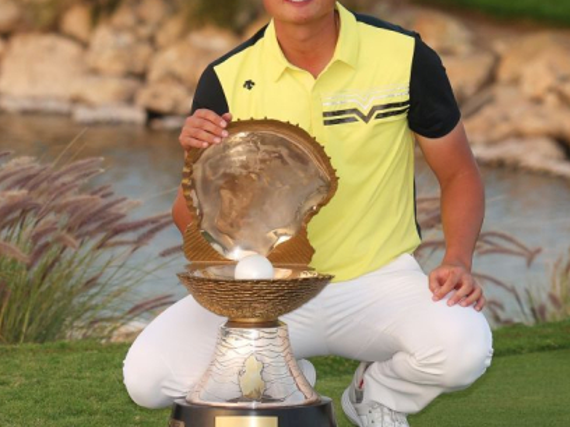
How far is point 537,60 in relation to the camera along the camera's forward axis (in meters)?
20.4

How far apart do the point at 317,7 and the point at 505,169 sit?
13495 mm

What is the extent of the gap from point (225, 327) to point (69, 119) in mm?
15832

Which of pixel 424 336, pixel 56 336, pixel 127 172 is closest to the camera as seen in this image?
pixel 424 336

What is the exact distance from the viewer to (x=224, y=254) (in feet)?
18.8

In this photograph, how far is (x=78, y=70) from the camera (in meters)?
21.9

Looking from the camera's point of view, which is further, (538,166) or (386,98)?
(538,166)

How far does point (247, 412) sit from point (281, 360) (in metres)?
0.24

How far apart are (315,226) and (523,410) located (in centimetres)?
131

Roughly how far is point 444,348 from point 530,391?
1.60 m

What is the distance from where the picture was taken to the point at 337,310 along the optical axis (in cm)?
582

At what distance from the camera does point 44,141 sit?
19.1 metres

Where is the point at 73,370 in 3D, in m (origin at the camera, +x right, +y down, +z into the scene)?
(-0.79, 0.59, 7.24)

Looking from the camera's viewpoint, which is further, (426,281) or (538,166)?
(538,166)

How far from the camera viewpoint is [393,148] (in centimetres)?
585

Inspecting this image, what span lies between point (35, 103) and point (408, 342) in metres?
16.3

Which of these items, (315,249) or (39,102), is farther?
(39,102)

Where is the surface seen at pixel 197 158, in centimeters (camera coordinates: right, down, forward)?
(-25, -16, 557)

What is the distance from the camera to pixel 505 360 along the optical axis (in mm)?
7794

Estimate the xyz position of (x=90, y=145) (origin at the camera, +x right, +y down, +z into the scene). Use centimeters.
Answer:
(-191, -66, 1910)

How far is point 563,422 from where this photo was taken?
21.4 ft

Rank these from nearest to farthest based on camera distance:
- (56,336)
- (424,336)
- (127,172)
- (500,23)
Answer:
(424,336)
(56,336)
(127,172)
(500,23)

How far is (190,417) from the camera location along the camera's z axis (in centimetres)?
537
